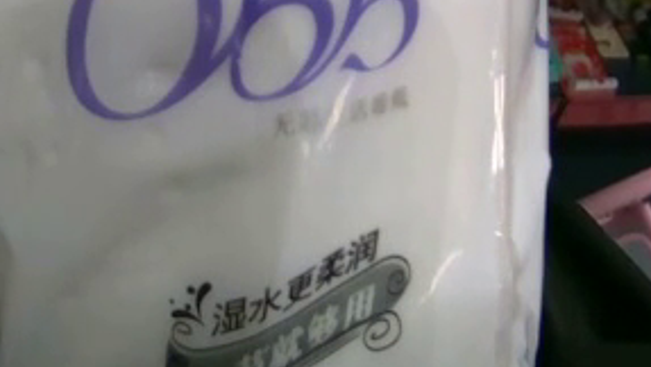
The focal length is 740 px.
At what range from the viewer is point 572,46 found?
3.465 ft

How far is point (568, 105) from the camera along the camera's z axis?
3.380 ft

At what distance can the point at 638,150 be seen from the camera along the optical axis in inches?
49.86

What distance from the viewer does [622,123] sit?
1141mm
